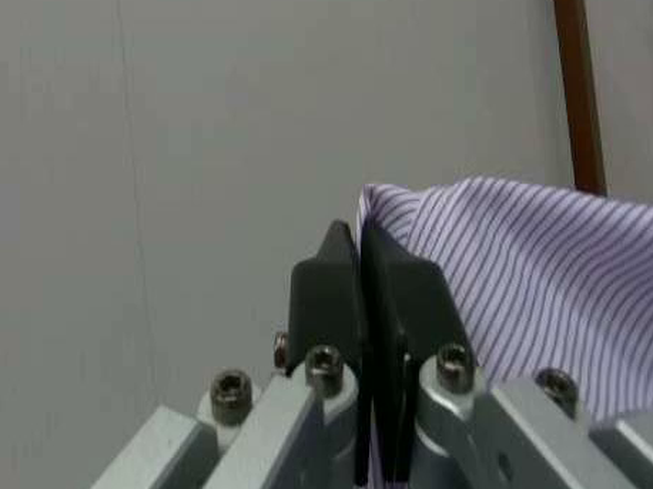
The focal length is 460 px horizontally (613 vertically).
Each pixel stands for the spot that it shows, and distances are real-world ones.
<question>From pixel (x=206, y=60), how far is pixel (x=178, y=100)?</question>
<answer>0.053 m.</answer>
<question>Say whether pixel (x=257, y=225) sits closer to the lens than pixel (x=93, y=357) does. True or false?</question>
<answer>False.</answer>
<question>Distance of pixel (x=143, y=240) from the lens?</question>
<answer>0.507 m.</answer>
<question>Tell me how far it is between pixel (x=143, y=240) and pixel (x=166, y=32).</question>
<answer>0.190 m.</answer>
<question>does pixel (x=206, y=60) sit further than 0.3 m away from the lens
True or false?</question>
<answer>True.</answer>
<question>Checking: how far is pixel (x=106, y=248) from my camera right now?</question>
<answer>0.488 m.</answer>
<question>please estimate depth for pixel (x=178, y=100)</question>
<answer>0.545 m.</answer>
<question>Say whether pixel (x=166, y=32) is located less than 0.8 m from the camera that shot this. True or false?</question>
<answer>True.</answer>
